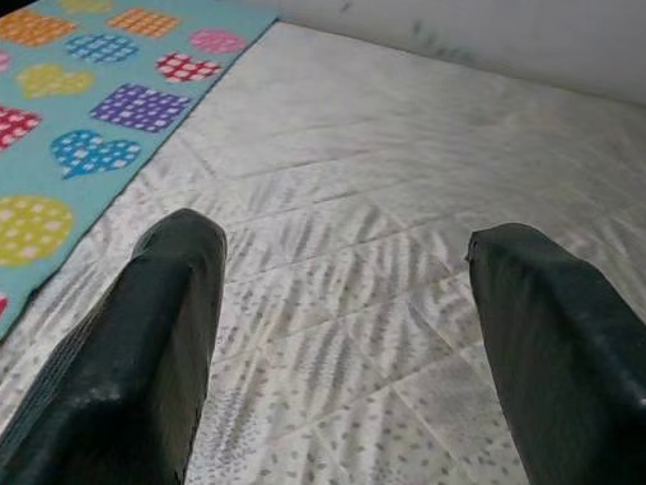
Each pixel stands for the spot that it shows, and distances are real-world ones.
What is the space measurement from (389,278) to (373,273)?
2.2 centimetres

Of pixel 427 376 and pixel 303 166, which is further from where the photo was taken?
pixel 303 166

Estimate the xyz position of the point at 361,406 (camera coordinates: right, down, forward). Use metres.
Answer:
(0.038, 0.163, 0.527)

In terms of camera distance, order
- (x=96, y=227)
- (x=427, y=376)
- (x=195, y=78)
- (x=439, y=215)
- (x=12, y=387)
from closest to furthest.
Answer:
1. (x=12, y=387)
2. (x=427, y=376)
3. (x=96, y=227)
4. (x=439, y=215)
5. (x=195, y=78)

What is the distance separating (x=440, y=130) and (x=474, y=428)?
0.625 m

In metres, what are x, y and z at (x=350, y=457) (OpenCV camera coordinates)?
(0.025, 0.196, 0.486)

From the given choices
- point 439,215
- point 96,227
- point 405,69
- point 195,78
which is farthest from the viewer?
point 405,69

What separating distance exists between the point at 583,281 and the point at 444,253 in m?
0.667

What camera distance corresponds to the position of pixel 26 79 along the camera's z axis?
87.1 cm

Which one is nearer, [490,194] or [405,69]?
[490,194]

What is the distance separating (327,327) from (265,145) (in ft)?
1.245

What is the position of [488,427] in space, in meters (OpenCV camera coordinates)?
(0.167, 0.185, 0.538)

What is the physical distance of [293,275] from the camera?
64.4 cm

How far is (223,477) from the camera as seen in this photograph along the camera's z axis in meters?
0.451

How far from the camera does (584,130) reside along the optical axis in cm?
112.2

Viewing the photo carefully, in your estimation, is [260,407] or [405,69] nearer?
[260,407]

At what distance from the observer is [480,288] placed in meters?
0.103

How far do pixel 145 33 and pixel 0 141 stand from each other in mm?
469

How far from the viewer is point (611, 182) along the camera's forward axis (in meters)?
0.968

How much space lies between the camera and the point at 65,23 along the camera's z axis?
1.050m

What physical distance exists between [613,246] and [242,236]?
0.574m

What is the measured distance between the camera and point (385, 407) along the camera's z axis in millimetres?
531

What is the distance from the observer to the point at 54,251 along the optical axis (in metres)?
0.602
